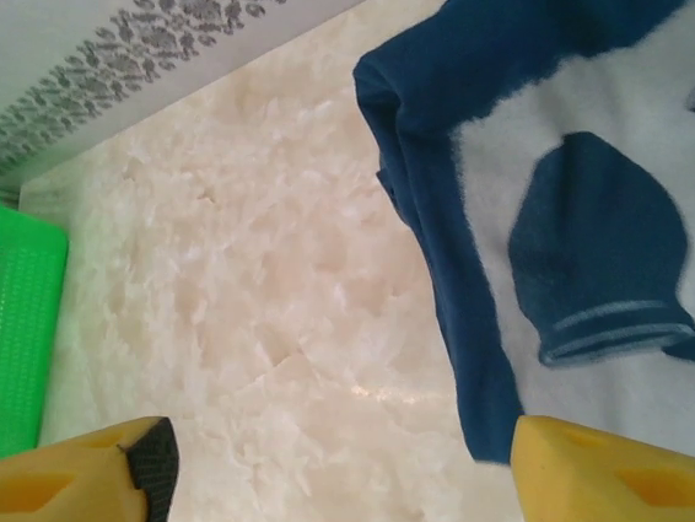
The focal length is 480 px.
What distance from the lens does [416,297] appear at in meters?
0.291

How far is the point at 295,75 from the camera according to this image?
0.383 metres

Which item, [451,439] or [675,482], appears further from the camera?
[451,439]

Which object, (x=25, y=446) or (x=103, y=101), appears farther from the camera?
(x=25, y=446)

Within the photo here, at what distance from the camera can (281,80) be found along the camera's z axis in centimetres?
39.3

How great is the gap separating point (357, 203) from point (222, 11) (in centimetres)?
18.4

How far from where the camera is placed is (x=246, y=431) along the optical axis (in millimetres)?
367

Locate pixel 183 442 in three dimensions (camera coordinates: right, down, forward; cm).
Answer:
(-14.2, 15.7, 41.4)

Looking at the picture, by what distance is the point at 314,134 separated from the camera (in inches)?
14.22

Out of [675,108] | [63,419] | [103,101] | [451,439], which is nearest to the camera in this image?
[675,108]

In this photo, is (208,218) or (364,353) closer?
(364,353)

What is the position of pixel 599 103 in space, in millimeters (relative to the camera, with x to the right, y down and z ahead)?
(80, -50, 152)

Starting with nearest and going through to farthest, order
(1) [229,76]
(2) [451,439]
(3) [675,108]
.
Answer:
(3) [675,108] → (2) [451,439] → (1) [229,76]

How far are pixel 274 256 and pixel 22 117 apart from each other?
0.381m

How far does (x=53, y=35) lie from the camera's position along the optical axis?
388 millimetres

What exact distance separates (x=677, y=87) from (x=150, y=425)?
16.6 centimetres

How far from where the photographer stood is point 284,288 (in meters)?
0.361

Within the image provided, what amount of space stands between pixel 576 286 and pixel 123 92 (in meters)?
0.472

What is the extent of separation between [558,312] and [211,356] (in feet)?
1.015

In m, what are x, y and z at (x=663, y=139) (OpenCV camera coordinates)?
(0.094, -0.036, 0.144)

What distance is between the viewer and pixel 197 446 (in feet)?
1.318

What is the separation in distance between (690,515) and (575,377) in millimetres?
111

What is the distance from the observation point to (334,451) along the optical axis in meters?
0.313
